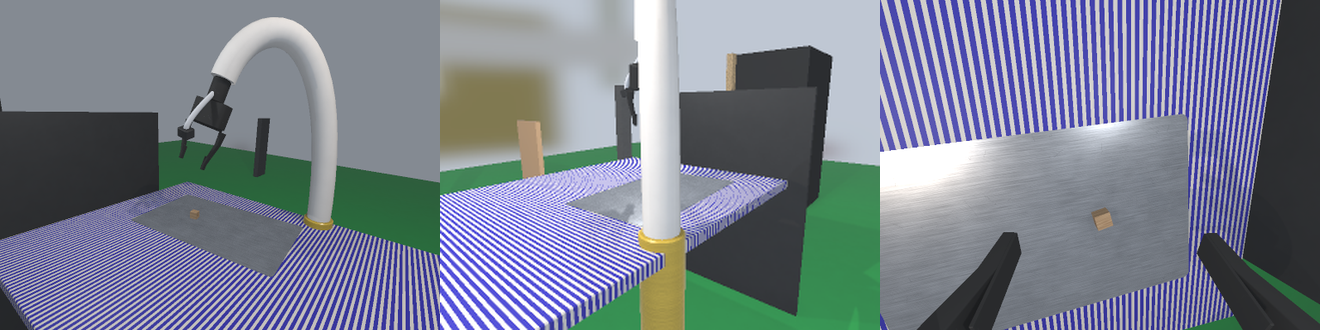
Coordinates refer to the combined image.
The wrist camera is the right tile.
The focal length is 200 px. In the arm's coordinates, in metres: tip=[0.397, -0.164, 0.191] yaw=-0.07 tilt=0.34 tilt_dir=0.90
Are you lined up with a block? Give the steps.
Block: at (1102, 219)
Spot straight below the gripper: (1067, 173)
Offset right in the picture ≈ 0.046 m
Offset up in the picture ≈ -0.063 m
Picture right, in the arm's axes = (cos(yaw), sin(yaw)) = (cos(-0.07), sin(-0.07)) = (0.998, -0.070)
Picture up, in the arm's axes = (-sin(yaw), cos(yaw)) = (0.070, 0.998)
Move = offset right * picture right + offset up * picture up = 0.046 * (0.998, -0.070) + (-0.063) * (0.070, 0.998) = (0.041, -0.066) m
New position = tip + move = (0.397, -0.164) + (0.041, -0.066) = (0.438, -0.230) m
Length of the move = sqrt(0.041^2 + (-0.066)^2) = 0.078 m
Lined up (within 0.02 m)? 0.078 >= 0.02, so no
